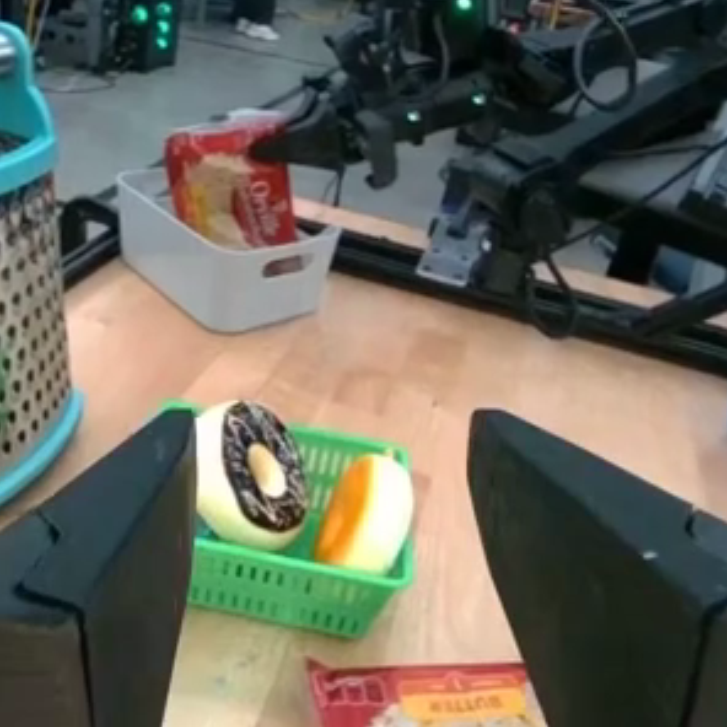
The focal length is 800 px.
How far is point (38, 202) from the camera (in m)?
0.432
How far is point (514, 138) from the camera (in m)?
0.766
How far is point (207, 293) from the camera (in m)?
0.669
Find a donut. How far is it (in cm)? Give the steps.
Pixel: (254, 499)
Edges: (248, 403), (253, 545)
Size in the image = sqrt((253 - 248)^2 + (545 - 403)^2) = 142 px
Real size: about 7.5 cm
Distance from the camera = focal length * real size / size in the image = 800 * 7.5 / 142 = 42.3 cm
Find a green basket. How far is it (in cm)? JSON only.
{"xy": [281, 588], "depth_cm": 39.4}
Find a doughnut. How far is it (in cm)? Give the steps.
Pixel: (362, 534)
Edges: (351, 569), (388, 457)
Size in the image = sqrt((388 - 351)^2 + (569 - 457)^2) = 118 px
Real size: about 6.3 cm
Distance from the camera = focal length * real size / size in the image = 800 * 6.3 / 118 = 42.7 cm
